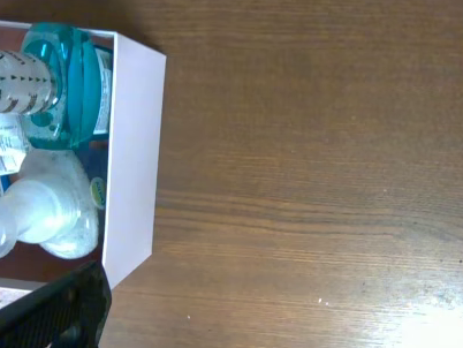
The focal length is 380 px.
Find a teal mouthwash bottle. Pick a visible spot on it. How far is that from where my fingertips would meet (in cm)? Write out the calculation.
Where the fingertips would meet: at (287, 282), depth ≈ 9.5 cm
Teal mouthwash bottle: at (46, 82), depth ≈ 20.5 cm
Forward = object depth - fingertip depth = 20.5 - 9.5 = 11.0 cm
Right of the fingertips ≈ -13.3 cm
Down from the fingertips ≈ -7.0 cm
Distance = √(forward² + right² + down²) = √(11.0² + (-13.3)² + (-7.0)²) = 18.6 cm
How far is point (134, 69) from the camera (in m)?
0.29
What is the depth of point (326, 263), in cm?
35.4
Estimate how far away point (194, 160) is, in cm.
35.2
